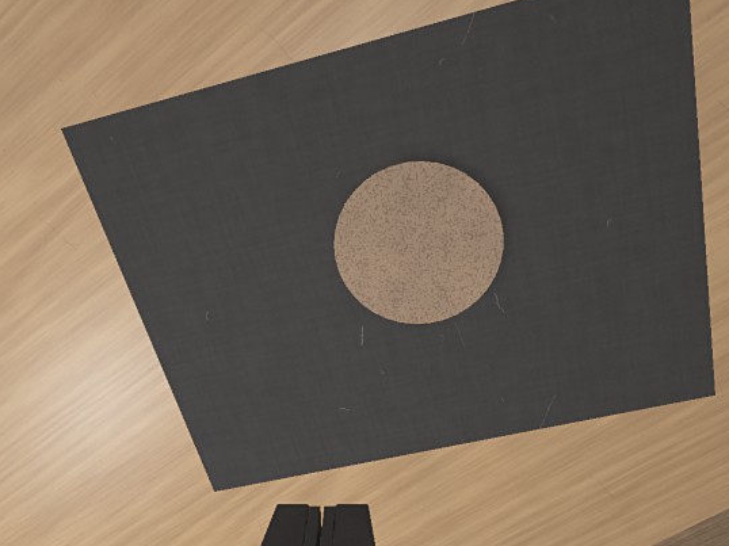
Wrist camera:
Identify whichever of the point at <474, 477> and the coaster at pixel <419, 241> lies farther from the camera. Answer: The point at <474, 477> is more distant.
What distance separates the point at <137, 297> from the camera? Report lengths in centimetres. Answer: 34.4 centimetres.
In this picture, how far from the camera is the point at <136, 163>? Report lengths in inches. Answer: Somewhere near 12.5 inches.
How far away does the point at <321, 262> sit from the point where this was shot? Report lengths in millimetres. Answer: 332 millimetres.
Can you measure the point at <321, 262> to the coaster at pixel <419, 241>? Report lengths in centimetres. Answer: roughly 5.9 centimetres
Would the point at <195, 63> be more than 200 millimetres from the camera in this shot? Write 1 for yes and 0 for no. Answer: 1
